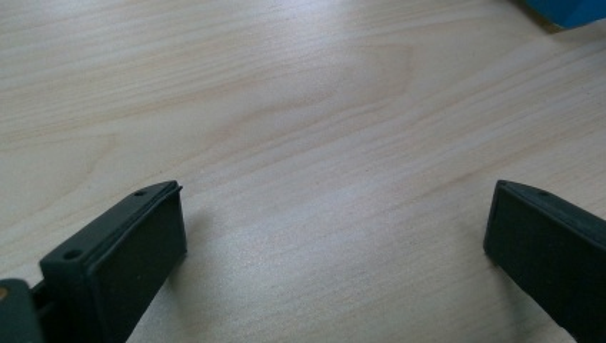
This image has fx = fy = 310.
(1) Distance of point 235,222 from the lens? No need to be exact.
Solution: approx. 102mm
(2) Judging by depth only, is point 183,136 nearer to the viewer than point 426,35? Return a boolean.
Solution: true
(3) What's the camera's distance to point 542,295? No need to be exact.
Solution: approx. 64mm
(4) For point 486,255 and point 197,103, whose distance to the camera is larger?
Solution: point 197,103
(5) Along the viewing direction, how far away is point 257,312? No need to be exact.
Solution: approx. 89mm
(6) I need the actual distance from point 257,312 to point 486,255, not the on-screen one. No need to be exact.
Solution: approx. 72mm
